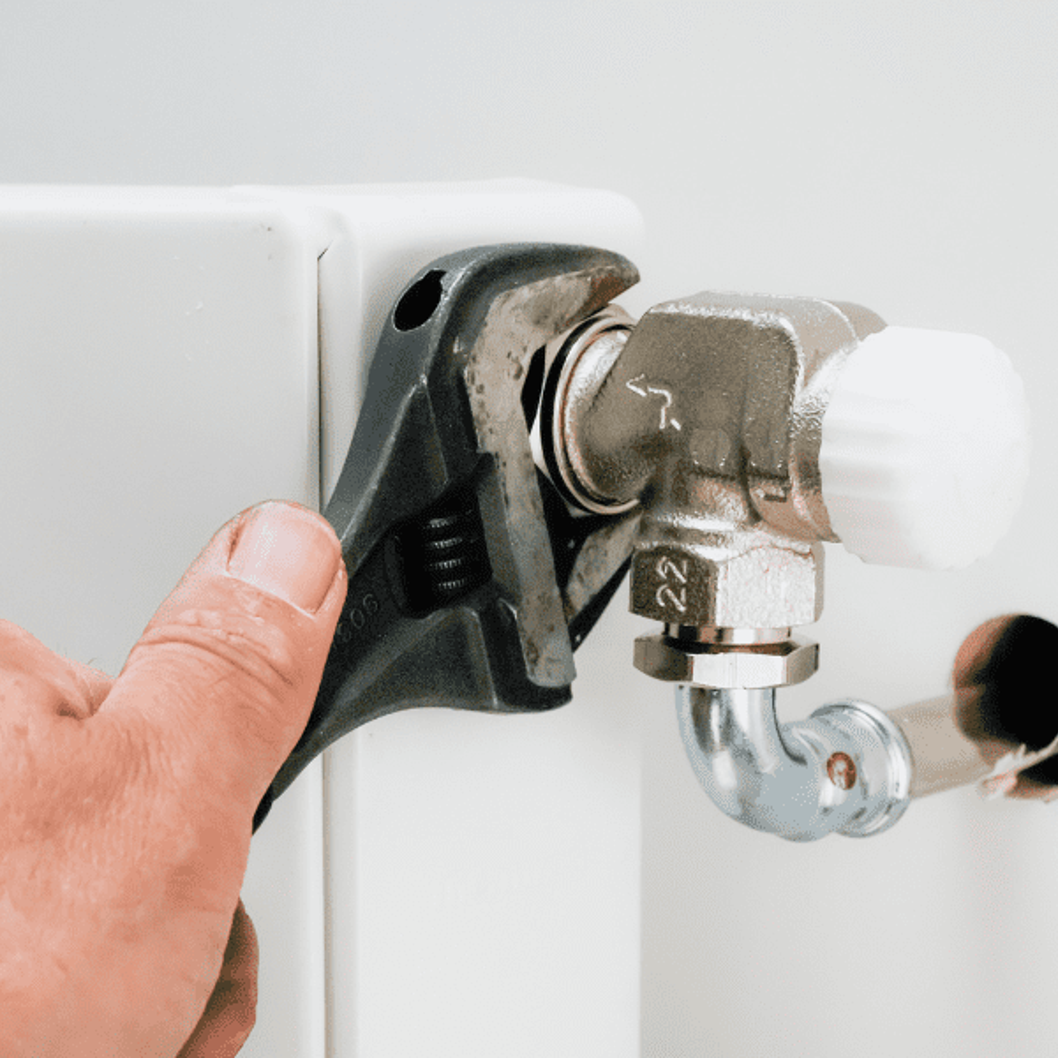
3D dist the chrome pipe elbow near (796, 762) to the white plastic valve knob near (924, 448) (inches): 3
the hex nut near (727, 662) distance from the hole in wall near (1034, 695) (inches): 4
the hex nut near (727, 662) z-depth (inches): 10
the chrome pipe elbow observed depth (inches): 11
